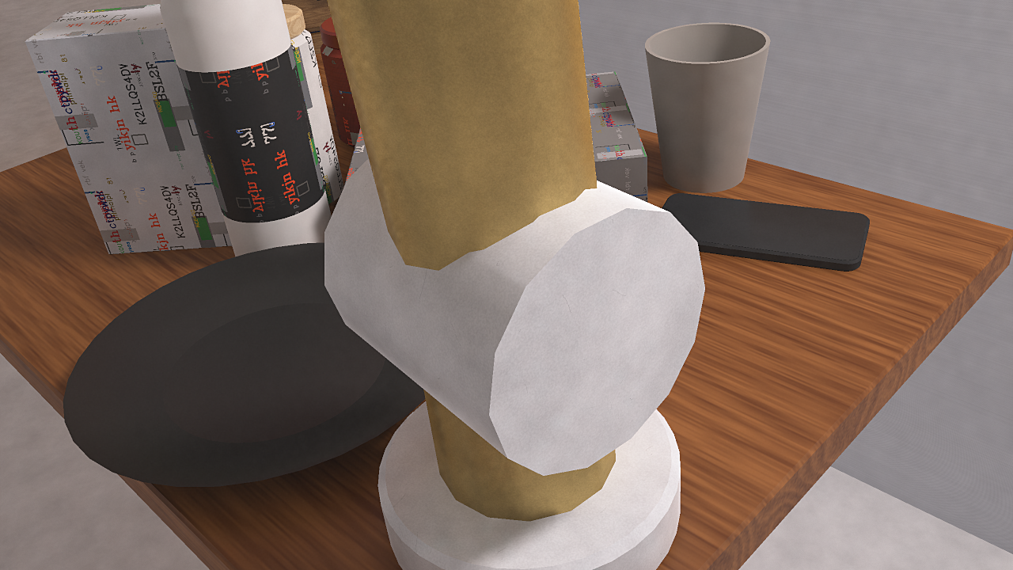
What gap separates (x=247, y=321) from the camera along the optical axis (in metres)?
0.60

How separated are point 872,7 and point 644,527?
75.0cm

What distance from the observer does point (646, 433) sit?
42.6 centimetres

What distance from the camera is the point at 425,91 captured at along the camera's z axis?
28.0 cm

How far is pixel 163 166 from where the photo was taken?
0.66 metres

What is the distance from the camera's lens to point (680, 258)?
0.34 meters

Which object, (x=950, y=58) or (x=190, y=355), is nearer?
(x=190, y=355)

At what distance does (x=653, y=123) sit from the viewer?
47.88 inches

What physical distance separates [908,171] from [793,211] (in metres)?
0.43

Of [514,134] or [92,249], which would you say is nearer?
[514,134]

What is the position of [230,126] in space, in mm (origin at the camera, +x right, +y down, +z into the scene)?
(-181, -104, 594)

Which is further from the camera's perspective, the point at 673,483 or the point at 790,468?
the point at 790,468

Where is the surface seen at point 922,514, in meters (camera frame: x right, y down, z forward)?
(0.546, 0.301, 1.185)

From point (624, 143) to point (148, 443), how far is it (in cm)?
36.6

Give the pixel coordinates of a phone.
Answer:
(772,231)

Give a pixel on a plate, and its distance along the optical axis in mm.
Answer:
[233,378], 545 mm

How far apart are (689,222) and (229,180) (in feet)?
1.05

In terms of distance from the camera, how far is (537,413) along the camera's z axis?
1.053ft

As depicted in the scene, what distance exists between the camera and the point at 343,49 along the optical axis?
0.30 metres
